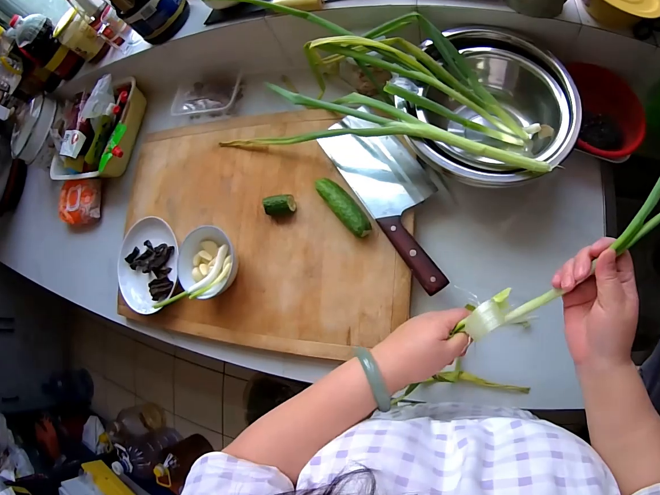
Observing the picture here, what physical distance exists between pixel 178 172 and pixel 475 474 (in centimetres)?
67.2

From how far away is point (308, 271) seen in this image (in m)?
0.522

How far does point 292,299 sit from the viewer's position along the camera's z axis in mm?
525

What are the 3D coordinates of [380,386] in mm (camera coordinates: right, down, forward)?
(46, 137, 324)

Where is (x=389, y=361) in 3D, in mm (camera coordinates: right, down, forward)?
(56, 112, 330)

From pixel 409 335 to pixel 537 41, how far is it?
47.8cm

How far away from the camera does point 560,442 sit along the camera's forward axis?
0.219 metres

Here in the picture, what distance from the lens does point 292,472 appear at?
0.290 meters

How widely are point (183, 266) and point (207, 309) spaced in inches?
3.25

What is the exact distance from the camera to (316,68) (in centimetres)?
50.5

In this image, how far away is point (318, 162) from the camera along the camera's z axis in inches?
21.27

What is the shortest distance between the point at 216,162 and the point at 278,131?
0.440 feet

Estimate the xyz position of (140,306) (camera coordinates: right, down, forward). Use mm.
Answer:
(-360, 108, 585)

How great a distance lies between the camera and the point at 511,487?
0.631 feet

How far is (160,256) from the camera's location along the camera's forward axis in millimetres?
593

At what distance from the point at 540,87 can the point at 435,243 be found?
28.7cm

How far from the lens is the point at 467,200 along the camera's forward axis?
494mm

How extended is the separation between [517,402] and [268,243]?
0.452m
